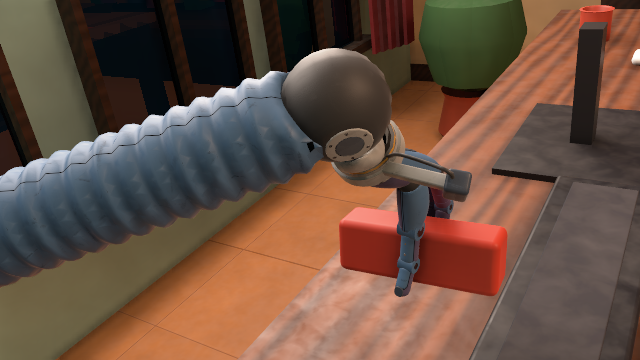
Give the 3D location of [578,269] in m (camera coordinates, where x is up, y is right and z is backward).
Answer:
(-0.120, 0.346, -0.762)

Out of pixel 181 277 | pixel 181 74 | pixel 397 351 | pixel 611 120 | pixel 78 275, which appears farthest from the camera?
pixel 181 277

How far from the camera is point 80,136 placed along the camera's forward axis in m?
1.854

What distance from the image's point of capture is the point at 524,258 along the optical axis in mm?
801

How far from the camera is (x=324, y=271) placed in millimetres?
877

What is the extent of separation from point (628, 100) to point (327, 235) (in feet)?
4.338

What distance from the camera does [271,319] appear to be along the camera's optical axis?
1.947 meters

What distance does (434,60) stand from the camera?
283.2 cm

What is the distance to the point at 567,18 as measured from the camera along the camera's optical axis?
6.779 ft

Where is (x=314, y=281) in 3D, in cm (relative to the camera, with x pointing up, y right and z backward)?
(-15.3, -0.8, -85.8)

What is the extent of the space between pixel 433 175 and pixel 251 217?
7.210 feet

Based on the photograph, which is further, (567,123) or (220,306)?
(220,306)

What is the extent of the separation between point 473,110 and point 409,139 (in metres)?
1.763

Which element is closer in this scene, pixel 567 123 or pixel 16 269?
pixel 16 269

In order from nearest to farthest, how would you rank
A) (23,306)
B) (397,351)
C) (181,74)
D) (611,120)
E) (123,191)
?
(123,191)
(397,351)
(611,120)
(23,306)
(181,74)

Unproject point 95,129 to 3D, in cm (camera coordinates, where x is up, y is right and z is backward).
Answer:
(16.9, -74.9, -189.9)

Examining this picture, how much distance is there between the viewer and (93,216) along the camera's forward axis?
1.377 ft

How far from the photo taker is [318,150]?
0.414 m

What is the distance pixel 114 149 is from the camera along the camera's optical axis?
421 millimetres

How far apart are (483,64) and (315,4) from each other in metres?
0.855

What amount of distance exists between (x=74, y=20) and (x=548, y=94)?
1337 mm

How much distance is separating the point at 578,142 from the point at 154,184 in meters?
0.960
